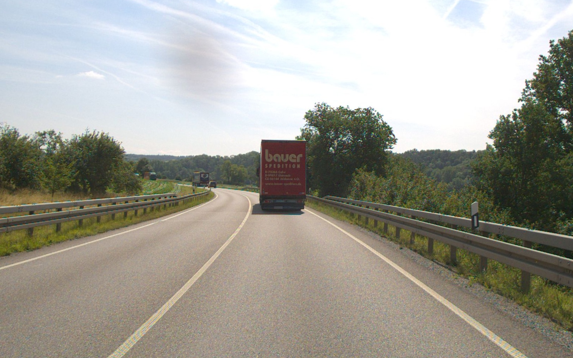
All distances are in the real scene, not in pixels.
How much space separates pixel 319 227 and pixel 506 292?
496 inches

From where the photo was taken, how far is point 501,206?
39.1 meters

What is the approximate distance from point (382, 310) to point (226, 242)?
29.0 feet

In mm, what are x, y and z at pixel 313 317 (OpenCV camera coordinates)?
(311, 1494, 6931)

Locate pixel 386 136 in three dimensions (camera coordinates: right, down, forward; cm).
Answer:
(925, -374, 5656)

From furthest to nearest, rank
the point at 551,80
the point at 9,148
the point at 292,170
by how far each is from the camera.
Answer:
the point at 9,148 > the point at 551,80 > the point at 292,170

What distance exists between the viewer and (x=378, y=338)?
6022 mm

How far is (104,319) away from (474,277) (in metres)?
5.93

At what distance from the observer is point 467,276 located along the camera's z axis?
34.2 ft

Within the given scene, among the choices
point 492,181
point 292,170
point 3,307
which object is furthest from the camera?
point 492,181

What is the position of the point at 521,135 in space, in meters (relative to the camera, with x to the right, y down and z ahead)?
(15.52, -2.71, 39.89)

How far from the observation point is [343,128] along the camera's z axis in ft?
193

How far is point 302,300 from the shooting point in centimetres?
792

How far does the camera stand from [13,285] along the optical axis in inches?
356

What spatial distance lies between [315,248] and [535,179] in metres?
29.2

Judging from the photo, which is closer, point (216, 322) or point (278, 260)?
point (216, 322)

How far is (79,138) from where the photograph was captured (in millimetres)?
68004

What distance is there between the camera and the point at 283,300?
790cm

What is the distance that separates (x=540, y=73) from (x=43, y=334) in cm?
5503

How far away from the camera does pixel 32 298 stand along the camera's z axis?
817 cm

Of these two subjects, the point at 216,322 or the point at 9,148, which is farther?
the point at 9,148

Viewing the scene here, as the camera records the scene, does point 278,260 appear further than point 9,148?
No

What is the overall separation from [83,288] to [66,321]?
2.14 meters
